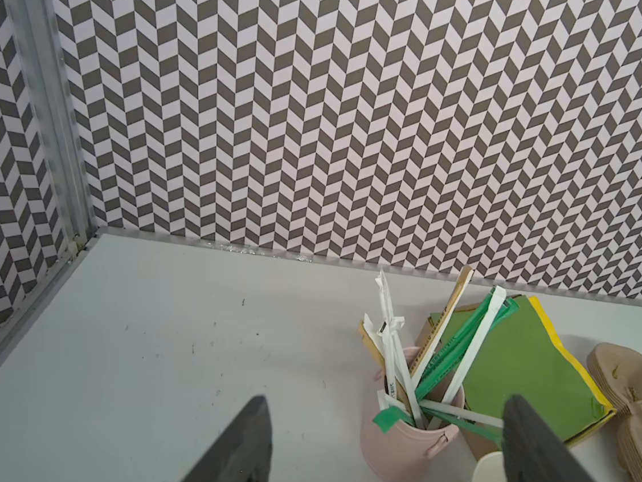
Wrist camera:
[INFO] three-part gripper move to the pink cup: right: 3.0 cm / down: 32.4 cm / forward: 18.2 cm
